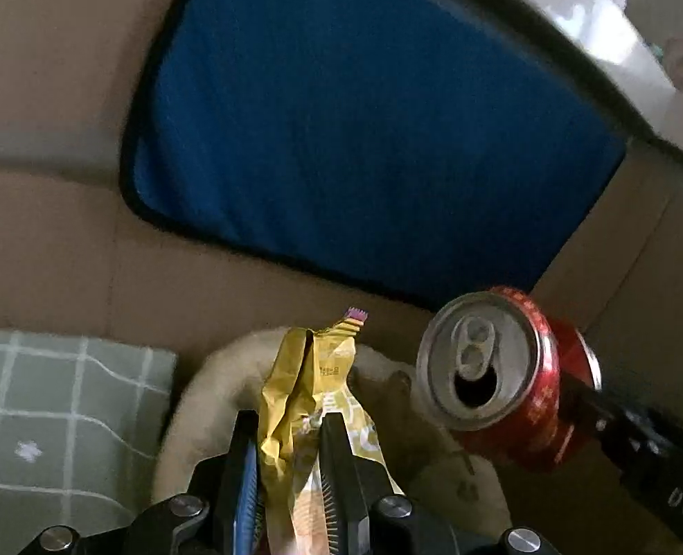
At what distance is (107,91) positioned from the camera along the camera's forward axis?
17.5 centimetres

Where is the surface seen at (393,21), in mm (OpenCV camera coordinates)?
(32, -139, 202)

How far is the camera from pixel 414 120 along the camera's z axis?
0.789 feet

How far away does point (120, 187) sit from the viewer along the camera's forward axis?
198mm

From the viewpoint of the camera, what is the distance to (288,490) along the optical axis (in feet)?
0.316

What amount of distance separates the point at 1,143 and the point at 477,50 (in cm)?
28.0

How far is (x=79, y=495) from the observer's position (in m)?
0.163

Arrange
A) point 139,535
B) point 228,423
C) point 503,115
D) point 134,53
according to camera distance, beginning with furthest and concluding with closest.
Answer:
point 503,115 > point 228,423 > point 134,53 > point 139,535

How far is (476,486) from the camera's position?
0.850ft

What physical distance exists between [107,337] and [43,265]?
0.071 meters

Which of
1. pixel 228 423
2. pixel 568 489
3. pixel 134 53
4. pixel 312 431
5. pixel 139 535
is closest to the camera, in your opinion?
pixel 139 535

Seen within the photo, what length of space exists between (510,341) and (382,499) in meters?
0.087

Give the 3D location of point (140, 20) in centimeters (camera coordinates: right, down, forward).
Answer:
(-9.1, -12.7, 16.1)

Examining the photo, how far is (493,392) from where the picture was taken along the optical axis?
0.478 feet

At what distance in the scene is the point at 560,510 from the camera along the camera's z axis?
12.47 inches

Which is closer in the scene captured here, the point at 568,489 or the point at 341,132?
the point at 341,132

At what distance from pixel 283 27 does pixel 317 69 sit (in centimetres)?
2.9

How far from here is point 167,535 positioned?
0.061m

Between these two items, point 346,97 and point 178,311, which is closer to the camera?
point 346,97

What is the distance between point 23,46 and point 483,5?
25.7 cm

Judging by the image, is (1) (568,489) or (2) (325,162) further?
(1) (568,489)

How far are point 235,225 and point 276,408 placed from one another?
6.04 inches

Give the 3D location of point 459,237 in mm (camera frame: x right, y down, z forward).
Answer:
(88, -30, 307)
